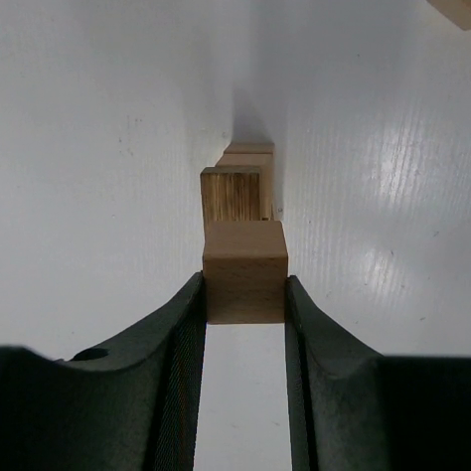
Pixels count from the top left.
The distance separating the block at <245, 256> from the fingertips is 1.9 cm.
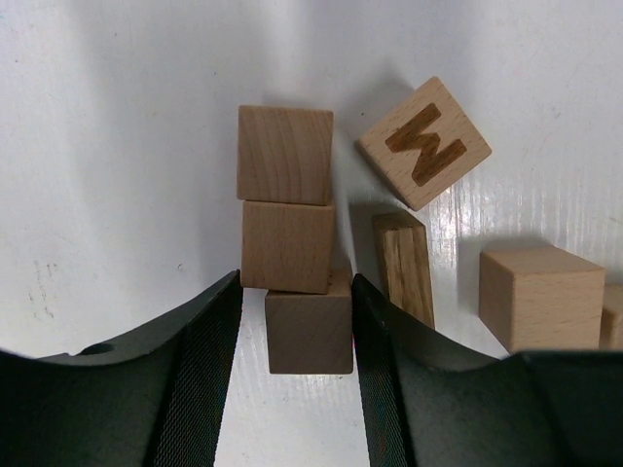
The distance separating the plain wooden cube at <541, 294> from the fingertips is 8.6 cm.
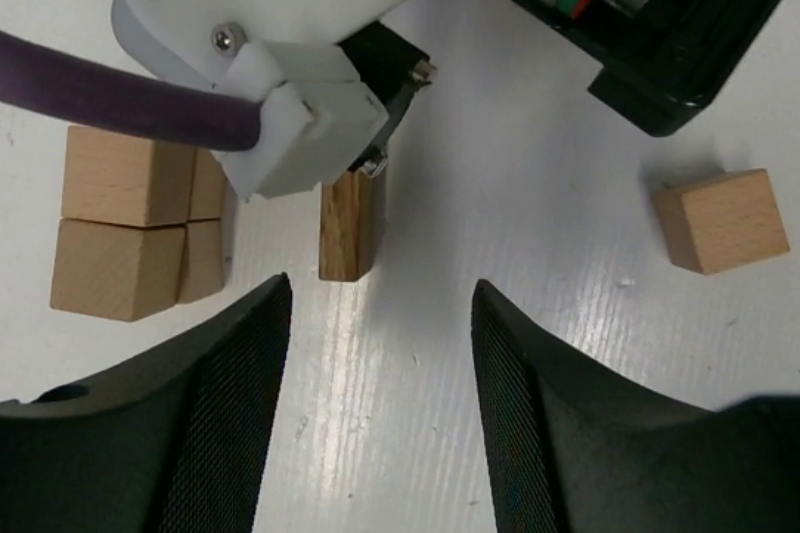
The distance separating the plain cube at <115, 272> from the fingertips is 9.3 cm.
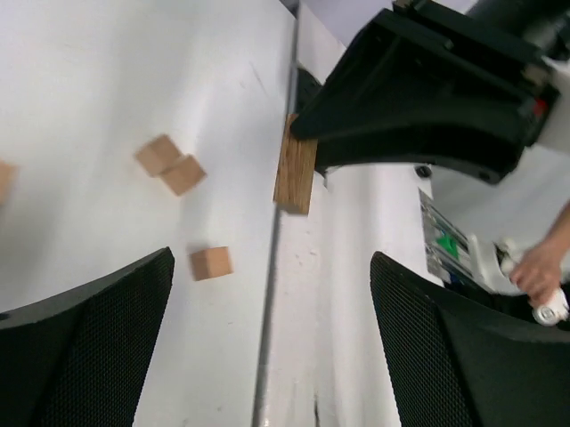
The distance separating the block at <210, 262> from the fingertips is 22.0 cm.
